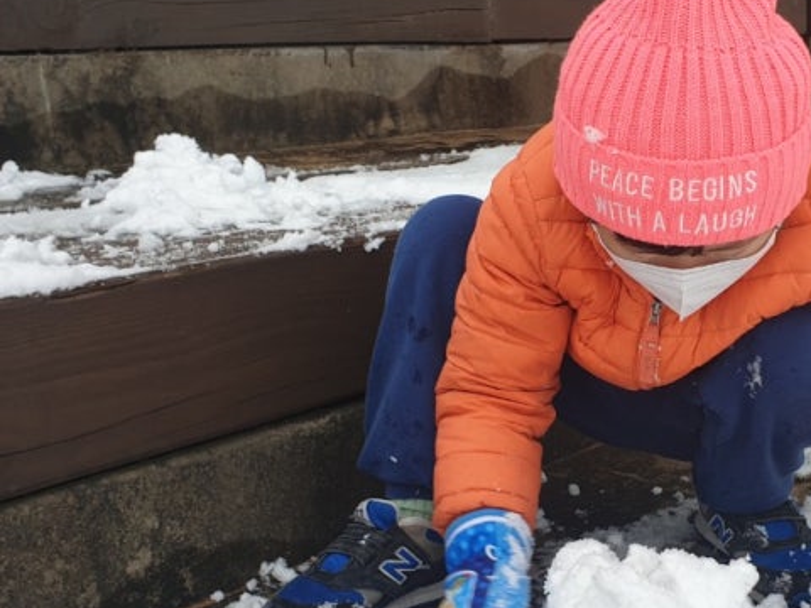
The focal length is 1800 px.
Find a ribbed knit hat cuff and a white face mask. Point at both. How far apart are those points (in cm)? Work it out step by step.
Ribbed knit hat cuff: pixel (681, 188), depth ≈ 128.2 cm
White face mask: pixel (688, 279), depth ≈ 136.6 cm
Difference in the image plane ≈ 6.2 cm
Depth difference = 136.6 − 128.2 = 8.4 cm
Distance = √(difference in the image plane² + depth difference²) = √(6.2² + 8.4²) = 10.4 cm
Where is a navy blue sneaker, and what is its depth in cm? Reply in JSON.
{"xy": [360, 580], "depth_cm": 146.3}
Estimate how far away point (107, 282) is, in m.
1.413
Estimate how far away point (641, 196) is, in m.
1.290
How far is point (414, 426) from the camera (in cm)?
150.0
